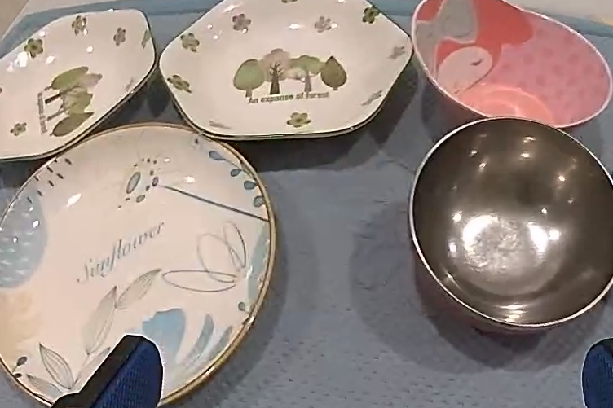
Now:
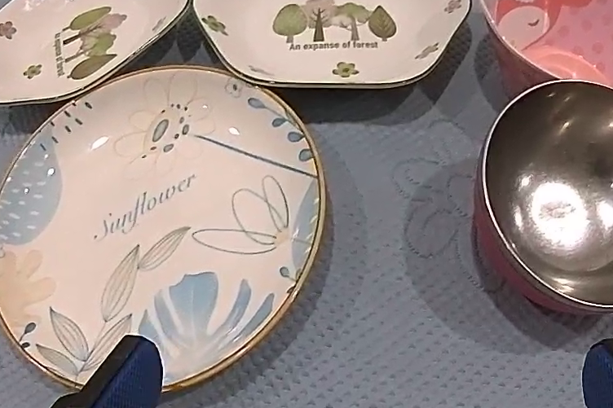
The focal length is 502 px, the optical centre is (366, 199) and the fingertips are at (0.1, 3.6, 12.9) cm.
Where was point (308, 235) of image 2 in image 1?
[260, 273]
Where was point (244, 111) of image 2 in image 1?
[205, 163]
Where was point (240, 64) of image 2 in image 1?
[201, 121]
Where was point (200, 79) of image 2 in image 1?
[166, 135]
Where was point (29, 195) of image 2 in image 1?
[18, 244]
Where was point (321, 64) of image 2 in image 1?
[277, 116]
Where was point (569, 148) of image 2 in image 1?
[496, 181]
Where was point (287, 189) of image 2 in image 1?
[244, 232]
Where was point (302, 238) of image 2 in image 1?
[255, 275]
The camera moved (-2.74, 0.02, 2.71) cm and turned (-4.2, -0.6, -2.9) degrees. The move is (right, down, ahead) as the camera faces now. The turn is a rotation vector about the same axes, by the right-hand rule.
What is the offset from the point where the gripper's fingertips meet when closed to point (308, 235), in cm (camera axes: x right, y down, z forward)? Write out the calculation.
Match in image 1: (260, 273)
Lens distortion: small
Without the rotation = (260, 273) rotated by (4.2, 0.6, 2.9) degrees = (264, 230)
Shift in x = 264 − 308 = -44 px
Pixels from centre = 264 − 366 = -102 px
Depth = (focal length × move right − pixels from centre × move ahead) ÷ shift = (502 × (-2.74) − (-102) × 2.71) ÷ (-44) = (-1375.48 − (-276.42)) ÷ (-44) = -1099.06 ÷ (-44) = 25.0 cm
Right of the camera = (x − centre x) × depth ÷ focal length = (308 − 366) × 25.0 ÷ 502 = -2.9 cm
Down from the camera = (y − centre y) × depth ÷ focal length = (235 − 199) × 25.0 ÷ 502 = 1.8 cm
From the fingertips = (right, down, depth) − fingertips = (-2.9, 1.8, 25.0) − (0.1, 3.6, 12.9) = (-3.0, -1.8, 12.1) cm
Between the fingers? no
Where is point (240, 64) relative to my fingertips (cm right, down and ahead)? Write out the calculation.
Match in image 1: (201, 121)
Lens distortion: too large to triangulate
Depth by eye ≈ 28.8 cm
Right of the camera ≈ -7.6 cm
Down from the camera ≈ -8.1 cm
From the fingertips = (right, down, depth) − fingertips = (-7.6, -8.1, 28.8) − (0.1, 3.6, 12.9) = (-7.7, -11.7, 15.9) cm
Between the fingers? no
